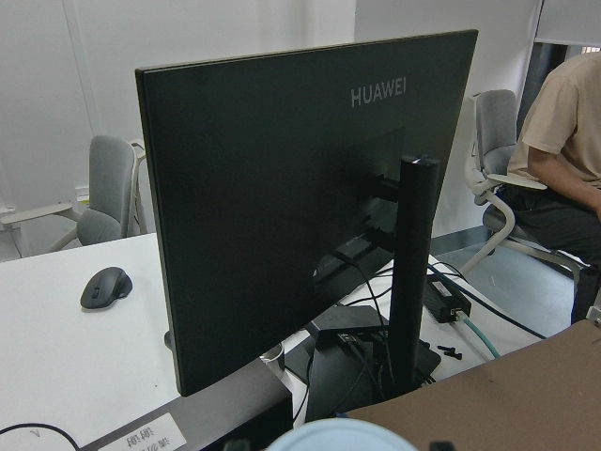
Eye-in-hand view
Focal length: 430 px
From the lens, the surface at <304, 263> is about 480 mm away.
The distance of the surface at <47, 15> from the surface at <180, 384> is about 1898 mm.
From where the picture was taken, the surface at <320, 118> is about 411 mm away.
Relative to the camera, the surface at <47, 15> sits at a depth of 1752 mm.
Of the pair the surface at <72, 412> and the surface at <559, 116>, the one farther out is the surface at <559, 116>.
